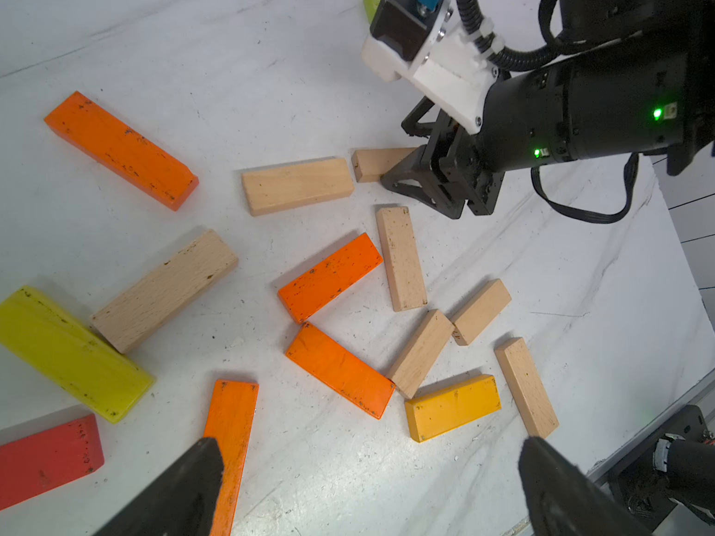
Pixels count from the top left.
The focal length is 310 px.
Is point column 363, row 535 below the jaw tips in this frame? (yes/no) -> yes
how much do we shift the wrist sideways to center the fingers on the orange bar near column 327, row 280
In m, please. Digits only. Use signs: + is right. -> -0.026
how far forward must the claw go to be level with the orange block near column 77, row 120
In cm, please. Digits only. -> 16.5
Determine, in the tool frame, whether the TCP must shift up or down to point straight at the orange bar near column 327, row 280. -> down
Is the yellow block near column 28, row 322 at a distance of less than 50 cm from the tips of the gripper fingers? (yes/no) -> yes
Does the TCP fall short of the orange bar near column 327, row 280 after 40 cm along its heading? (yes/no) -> no
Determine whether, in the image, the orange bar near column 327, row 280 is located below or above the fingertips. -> above
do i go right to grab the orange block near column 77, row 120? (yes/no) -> no
